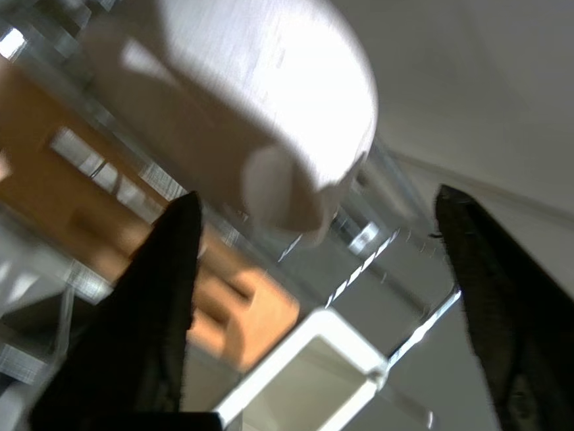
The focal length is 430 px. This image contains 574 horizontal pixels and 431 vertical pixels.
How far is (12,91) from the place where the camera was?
15.6cm

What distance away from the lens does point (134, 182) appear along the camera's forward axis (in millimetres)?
175

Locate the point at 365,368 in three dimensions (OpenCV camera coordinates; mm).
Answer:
(43, 84, 232)

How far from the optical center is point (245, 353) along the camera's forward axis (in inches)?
8.28

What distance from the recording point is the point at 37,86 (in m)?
0.16

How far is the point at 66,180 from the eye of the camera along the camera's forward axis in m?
0.17

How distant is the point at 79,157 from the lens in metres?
0.17

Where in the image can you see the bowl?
(259, 103)

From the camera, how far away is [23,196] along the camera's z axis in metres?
0.16

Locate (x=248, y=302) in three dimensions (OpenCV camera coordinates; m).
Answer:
(-0.018, 0.041, 0.203)

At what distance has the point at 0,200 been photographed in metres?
0.17
